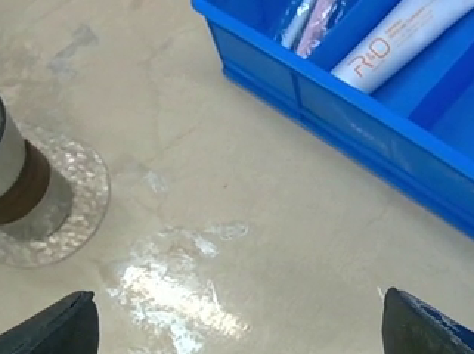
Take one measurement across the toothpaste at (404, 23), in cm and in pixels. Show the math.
True size ≈ 3.7 cm
Endpoints: (391, 11), (427, 44)
Size in pixels = √((427 − 391)² + (44 − 11)²) = 49 px
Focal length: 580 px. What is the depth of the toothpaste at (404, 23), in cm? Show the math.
Depth = focal length × true size / size in pixels = 580 × 3.7 / 49 = 43.8 cm
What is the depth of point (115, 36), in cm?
52.3
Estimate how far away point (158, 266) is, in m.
0.430
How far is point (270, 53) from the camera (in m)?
0.378
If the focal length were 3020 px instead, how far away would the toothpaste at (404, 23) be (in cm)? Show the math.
Depth = focal length × true size / size in pixels = 3020 × 3.7 / 49 = 228.0 cm
